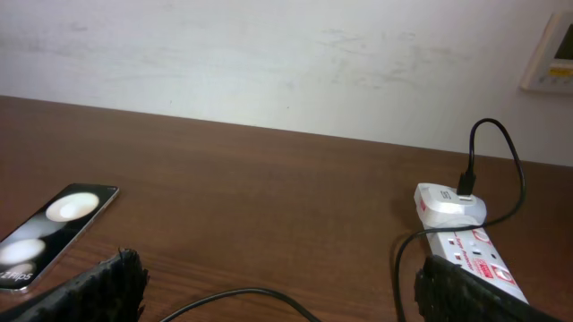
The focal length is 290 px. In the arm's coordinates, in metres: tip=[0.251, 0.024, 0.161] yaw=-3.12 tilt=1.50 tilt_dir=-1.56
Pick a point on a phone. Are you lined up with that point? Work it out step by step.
Phone: pixel (32, 246)
Spot straight below the gripper: below the picture
Gap right in the picture ≈ -0.262 m
Gap up in the picture ≈ 0.160 m
Picture right, in the arm's axes = (cos(yaw), sin(yaw)) = (cos(-3.12), sin(-3.12)) = (-1.000, -0.022)
Picture up, in the arm's axes = (-sin(yaw), cos(yaw)) = (0.022, -1.000)
Move = gap right * picture right + gap up * picture up = -0.262 * (-1.000, -0.022) + 0.160 * (0.022, -1.000) = (0.266, -0.154) m
Target = tip + move = (0.251, 0.024) + (0.266, -0.154) = (0.517, -0.130) m
Length of the move = sqrt(0.266^2 + (-0.154)^2) = 0.307 m
Lined up (within 0.02 m)? 0.307 >= 0.02, so no
